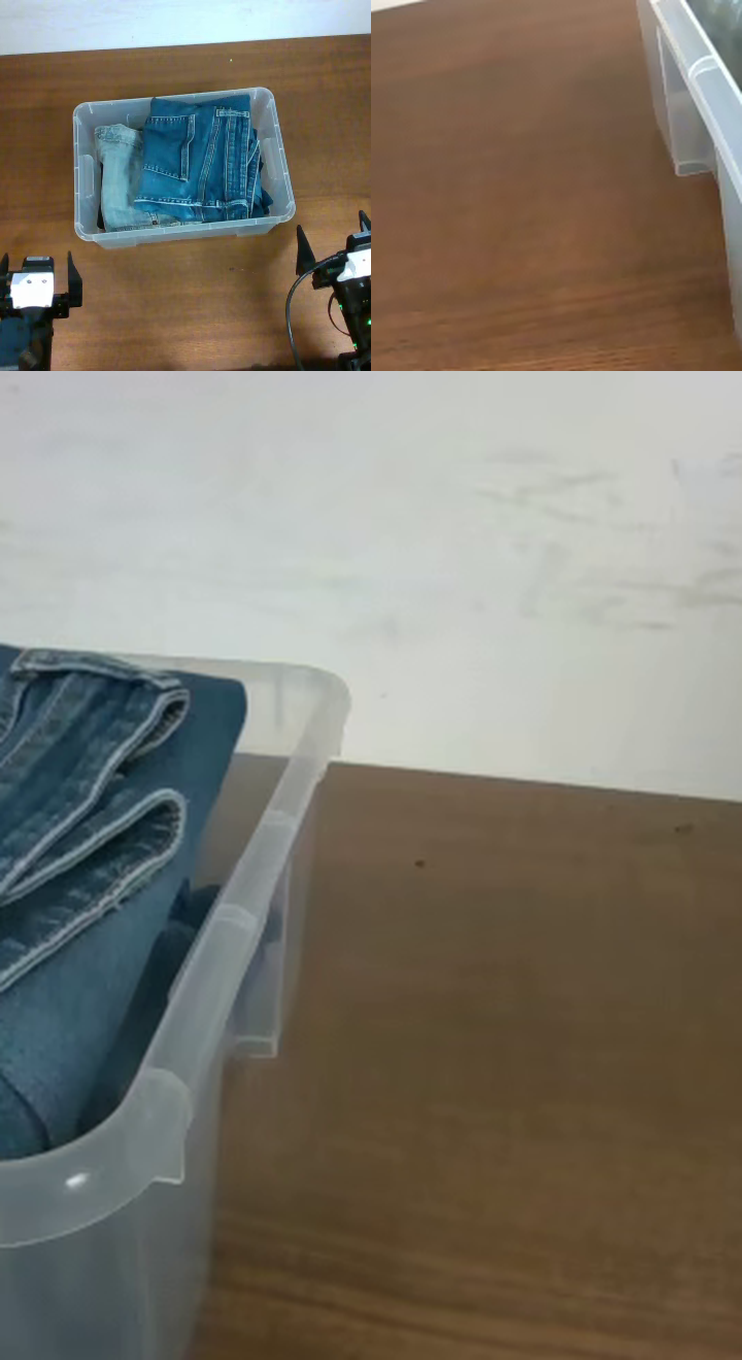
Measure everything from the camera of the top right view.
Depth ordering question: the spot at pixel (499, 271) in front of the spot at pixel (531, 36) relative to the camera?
Yes.

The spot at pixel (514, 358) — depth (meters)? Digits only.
0.273

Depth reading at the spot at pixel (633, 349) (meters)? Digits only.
0.268

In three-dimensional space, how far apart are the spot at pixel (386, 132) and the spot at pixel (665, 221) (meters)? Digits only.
0.217

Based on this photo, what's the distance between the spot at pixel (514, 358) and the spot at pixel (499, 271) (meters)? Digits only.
0.055

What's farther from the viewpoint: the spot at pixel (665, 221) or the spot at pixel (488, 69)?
spot at pixel (488, 69)

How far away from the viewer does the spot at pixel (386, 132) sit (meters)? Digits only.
0.430

